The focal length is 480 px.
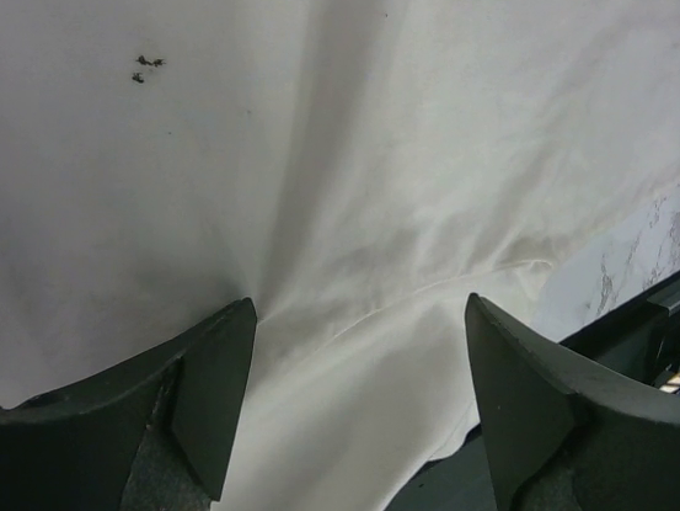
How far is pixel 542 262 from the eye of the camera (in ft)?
0.825

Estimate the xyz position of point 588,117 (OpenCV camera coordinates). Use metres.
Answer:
(0.123, -0.068, 0.231)

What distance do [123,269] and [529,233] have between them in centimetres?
18.4

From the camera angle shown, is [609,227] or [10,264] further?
[609,227]

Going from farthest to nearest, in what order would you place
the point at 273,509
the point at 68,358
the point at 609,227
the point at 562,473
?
the point at 609,227 → the point at 273,509 → the point at 68,358 → the point at 562,473

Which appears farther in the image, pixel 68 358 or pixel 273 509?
pixel 273 509

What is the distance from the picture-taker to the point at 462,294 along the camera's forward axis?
216 millimetres

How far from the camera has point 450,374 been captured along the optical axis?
0.719 feet

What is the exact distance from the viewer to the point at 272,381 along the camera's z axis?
0.169 meters

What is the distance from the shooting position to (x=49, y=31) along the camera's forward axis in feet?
0.336

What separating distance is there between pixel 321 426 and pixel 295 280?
69 millimetres

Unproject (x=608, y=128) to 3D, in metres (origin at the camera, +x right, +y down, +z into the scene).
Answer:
(0.141, -0.067, 0.245)

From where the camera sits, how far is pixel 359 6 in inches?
5.53

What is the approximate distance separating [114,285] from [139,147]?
3.7 centimetres

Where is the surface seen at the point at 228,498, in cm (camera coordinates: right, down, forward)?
(-4.2, 9.1, 18.2)

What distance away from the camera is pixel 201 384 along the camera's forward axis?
4.12 inches

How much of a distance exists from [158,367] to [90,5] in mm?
79

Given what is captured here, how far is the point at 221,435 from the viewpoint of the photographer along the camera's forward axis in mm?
120

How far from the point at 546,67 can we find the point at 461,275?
0.096 m

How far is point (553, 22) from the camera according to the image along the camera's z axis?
192 mm

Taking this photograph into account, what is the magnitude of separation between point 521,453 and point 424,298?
11.1 cm

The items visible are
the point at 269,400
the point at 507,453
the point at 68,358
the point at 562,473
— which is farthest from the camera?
the point at 269,400

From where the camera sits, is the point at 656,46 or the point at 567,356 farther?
the point at 656,46
